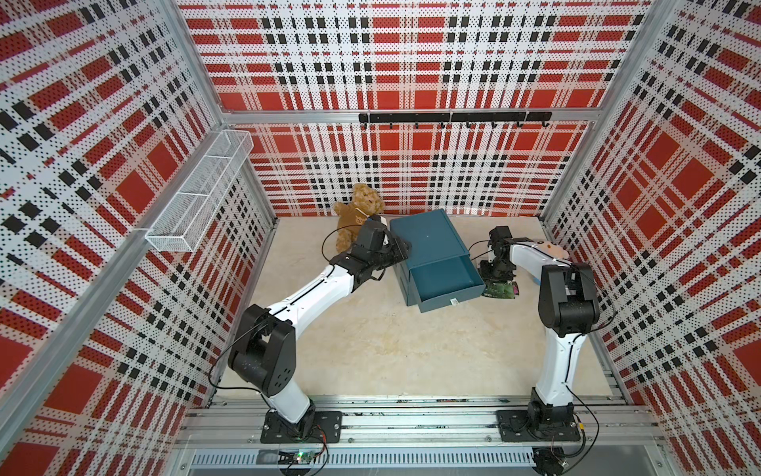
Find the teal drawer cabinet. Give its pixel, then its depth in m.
(439, 267), 0.811 m
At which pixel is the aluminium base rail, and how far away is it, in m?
(456, 435), 0.741 m
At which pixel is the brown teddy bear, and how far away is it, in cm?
(366, 202), 111.7 cm
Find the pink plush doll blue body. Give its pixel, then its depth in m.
(557, 252), 1.043 m
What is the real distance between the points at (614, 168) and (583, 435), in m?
0.760
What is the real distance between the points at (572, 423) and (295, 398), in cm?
69.3
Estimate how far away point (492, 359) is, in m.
0.874
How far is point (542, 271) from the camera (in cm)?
59.4
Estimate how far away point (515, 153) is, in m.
1.057
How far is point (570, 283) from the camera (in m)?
0.610
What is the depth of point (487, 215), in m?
1.270
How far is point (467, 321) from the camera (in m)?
0.947
